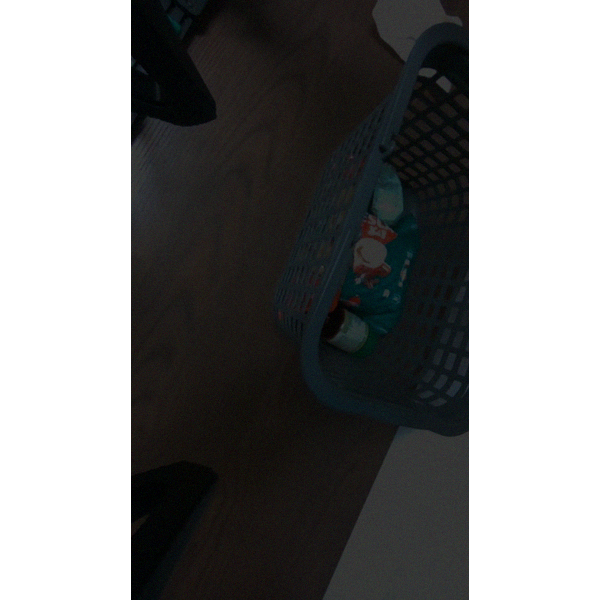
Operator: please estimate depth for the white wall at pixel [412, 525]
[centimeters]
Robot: That's 60.0 cm.
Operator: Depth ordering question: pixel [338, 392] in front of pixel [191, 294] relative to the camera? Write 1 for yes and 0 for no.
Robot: 1
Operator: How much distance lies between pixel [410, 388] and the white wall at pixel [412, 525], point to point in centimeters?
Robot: Best guess: 34.4 cm.
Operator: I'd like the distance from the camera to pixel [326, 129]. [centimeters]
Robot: Its depth is about 59.2 cm.
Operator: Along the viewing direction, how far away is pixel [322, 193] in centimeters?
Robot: Roughly 51.2 cm from the viewpoint.
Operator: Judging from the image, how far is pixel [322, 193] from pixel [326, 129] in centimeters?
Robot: Looks like 17.3 cm.
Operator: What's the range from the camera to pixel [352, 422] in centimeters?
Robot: Depth: 66.9 cm.
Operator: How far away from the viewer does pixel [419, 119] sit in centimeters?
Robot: I'd say 45.2 cm.
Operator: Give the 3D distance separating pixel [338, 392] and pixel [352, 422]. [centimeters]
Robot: approx 40.4 cm
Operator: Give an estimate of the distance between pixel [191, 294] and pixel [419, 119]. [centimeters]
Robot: Around 45.2 cm.
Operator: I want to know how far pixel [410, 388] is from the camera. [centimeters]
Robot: It's about 46.9 cm away.
